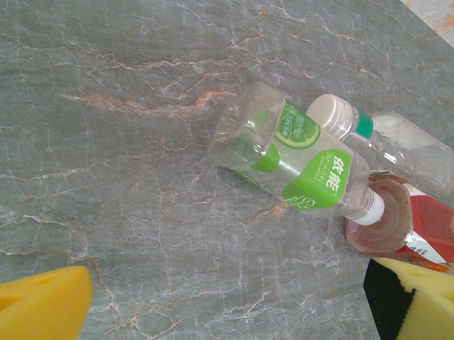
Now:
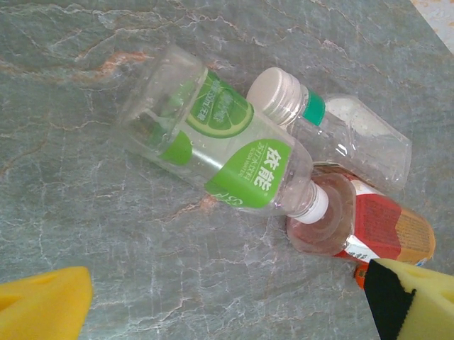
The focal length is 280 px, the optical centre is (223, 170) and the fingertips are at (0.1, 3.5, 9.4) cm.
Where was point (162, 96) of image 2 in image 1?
[257, 119]
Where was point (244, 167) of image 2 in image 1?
[318, 172]
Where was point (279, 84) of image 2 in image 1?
[334, 107]
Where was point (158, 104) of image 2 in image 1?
[254, 125]
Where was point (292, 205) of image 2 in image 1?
[356, 205]
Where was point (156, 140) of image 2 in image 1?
[252, 152]
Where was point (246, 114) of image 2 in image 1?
[315, 130]
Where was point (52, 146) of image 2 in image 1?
[165, 163]
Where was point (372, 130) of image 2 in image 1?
[417, 141]
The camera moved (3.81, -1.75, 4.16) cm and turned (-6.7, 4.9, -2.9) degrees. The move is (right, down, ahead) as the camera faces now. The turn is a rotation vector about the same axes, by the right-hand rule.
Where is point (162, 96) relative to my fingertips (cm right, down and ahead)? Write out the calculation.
Match in image 1: (257, 119)
Lens distortion: small
Corrected for the turn = (257, 119) rotated by (6.7, -4.9, 2.9) degrees = (237, 86)
Parallax in x = 237 - 162 = 75 px
Pixels from centre = 237 - 223 = 14 px
Depth = (focal length · move right - pixels from centre · move ahead) / parallax = (280 · 3.81 - 14 · 4.16) / 75 = (1066.8 - 58.24) / 75 = 1008.56 / 75 = 13.4 cm
Right of the camera = (x - centre x) · depth / focal length = (162 - 223) · 13.4 / 280 = -2.9 cm
Down from the camera = (y - centre y) · depth / focal length = (96 - 170) · 13.4 / 280 = -3.5 cm
Offset = (right, down, depth) - fingertips = (-2.9, -3.5, 13.4) - (0.1, 3.5, 9.4) = (-3.0, -7.0, 4.0) cm
Between the fingers? no
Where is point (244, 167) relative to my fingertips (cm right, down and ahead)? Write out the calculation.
Match in image 1: (318, 172)
Lens distortion: small
Corrected for the turn = (318, 172) rotated by (6.7, -4.9, 2.9) degrees = (293, 144)
Parallax in x = 293 - 244 = 49 px
Pixels from centre = 293 - 223 = 70 px
Depth = (focal length · move right - pixels from centre · move ahead) / parallax = (280 · 3.81 - 70 · 4.16) / 49 = (1066.8 - 291.2) / 49 = 775.6 / 49 = 15.8 cm
Right of the camera = (x - centre x) · depth / focal length = (244 - 223) · 15.8 / 280 = 1.2 cm
Down from the camera = (y - centre y) · depth / focal length = (167 - 170) · 15.8 / 280 = -0.2 cm
Offset = (right, down, depth) - fingertips = (1.2, -0.2, 15.8) - (0.1, 3.5, 9.4) = (1.1, -3.7, 6.4) cm
Between the fingers? no
